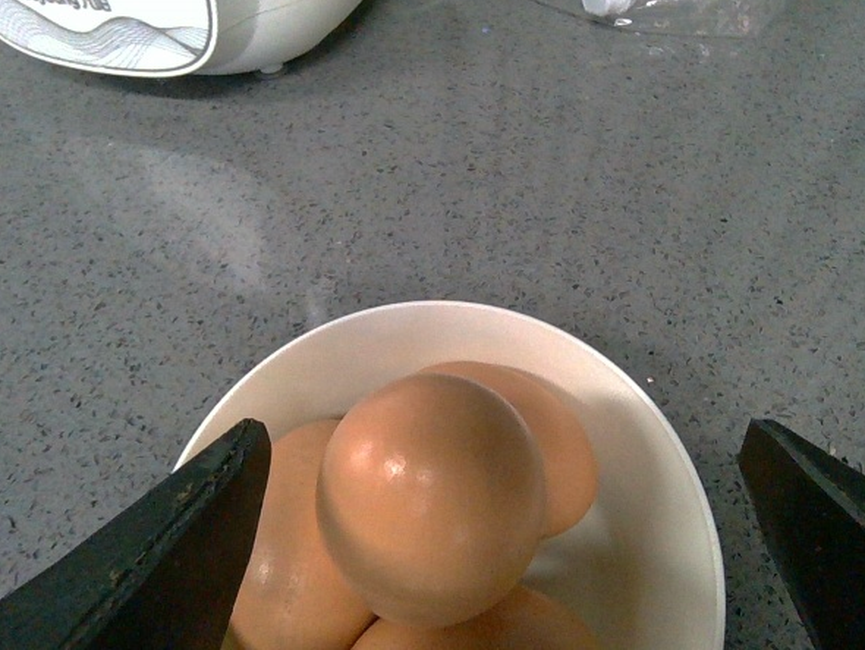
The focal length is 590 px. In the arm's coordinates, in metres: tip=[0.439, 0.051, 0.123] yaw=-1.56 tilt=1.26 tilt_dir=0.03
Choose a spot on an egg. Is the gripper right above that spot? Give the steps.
Egg: pixel (428, 489)
Where the gripper would land: (491, 436)
Gap right in the picture ≈ -0.010 m
Gap up in the picture ≈ -0.013 m
Picture right, in the arm's axes = (cos(yaw), sin(yaw)) = (cos(-1.56), sin(-1.56)) = (0.011, -1.000)
Picture up, in the arm's axes = (-sin(yaw), cos(yaw)) = (1.000, 0.011)
Move = gap right × picture right + gap up × picture up = -0.010 × (0.011, -1.000) + (-0.013) × (1.000, 0.011) = (-0.013, 0.010) m
New position = tip + move = (0.439, 0.051) + (-0.013, 0.010) = (0.426, 0.061) m
Distance to move = √((-0.013)² + 0.010²) = 0.016 m
Lined up (within 0.02 m)? 0.016 < 0.02, so yes
